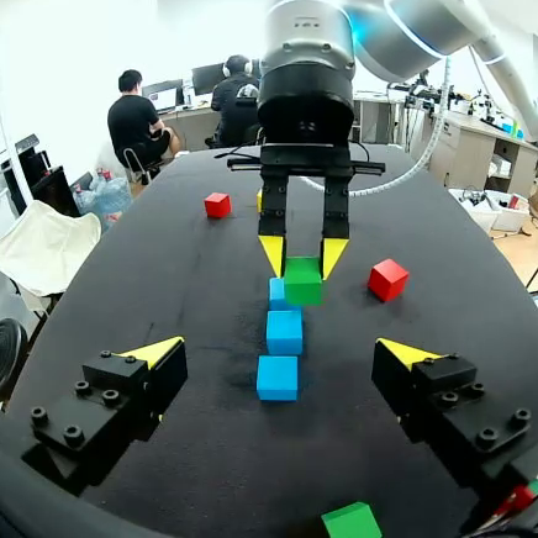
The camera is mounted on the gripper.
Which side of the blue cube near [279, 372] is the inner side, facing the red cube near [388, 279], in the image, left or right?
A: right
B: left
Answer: A: right
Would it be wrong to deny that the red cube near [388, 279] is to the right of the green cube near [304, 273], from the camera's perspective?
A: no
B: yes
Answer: B: yes
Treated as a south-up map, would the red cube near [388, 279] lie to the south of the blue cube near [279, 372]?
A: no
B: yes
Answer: B: yes
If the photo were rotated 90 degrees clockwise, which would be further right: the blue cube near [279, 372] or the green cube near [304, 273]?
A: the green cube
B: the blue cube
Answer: A: the green cube
